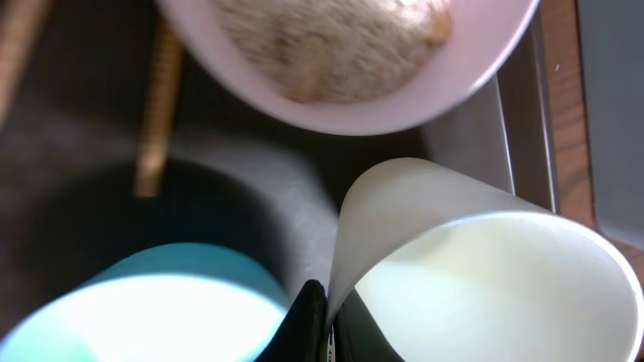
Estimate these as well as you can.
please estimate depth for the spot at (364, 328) 6.4cm, roughly.
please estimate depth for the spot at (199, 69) 13.4cm, roughly.
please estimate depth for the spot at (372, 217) 9.8cm, roughly.
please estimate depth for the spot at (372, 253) 7.9cm, roughly.
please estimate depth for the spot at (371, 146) 15.7cm, roughly.
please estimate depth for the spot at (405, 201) 9.5cm, roughly.
